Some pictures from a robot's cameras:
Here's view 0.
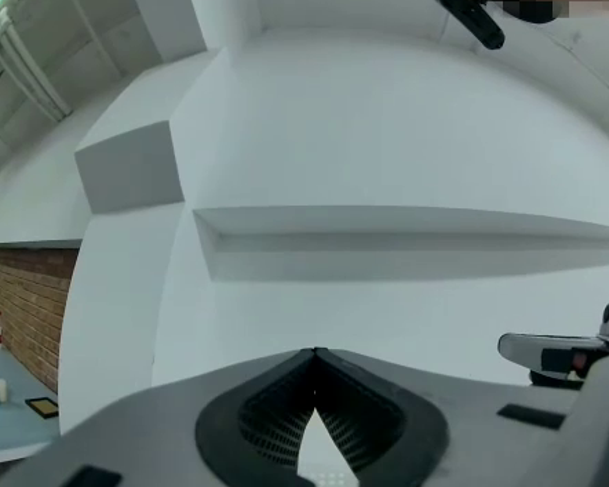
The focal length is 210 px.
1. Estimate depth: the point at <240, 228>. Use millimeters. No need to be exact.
Somewhere near 585 mm.
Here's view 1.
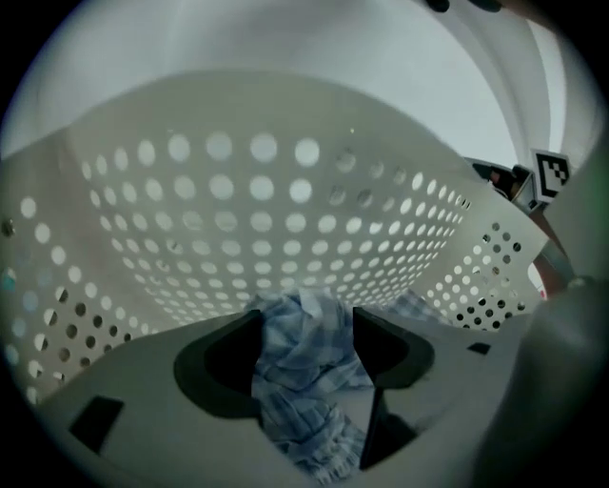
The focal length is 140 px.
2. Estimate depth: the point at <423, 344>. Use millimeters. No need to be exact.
That's 39 mm.
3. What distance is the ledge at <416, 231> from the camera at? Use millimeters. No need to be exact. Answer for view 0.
It's about 572 mm away.
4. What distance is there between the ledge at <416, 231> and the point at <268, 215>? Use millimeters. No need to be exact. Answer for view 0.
~429 mm
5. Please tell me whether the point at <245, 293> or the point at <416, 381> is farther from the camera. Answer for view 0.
The point at <245, 293>, by depth.
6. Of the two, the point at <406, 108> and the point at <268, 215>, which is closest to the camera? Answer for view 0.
I'd say the point at <268, 215>.
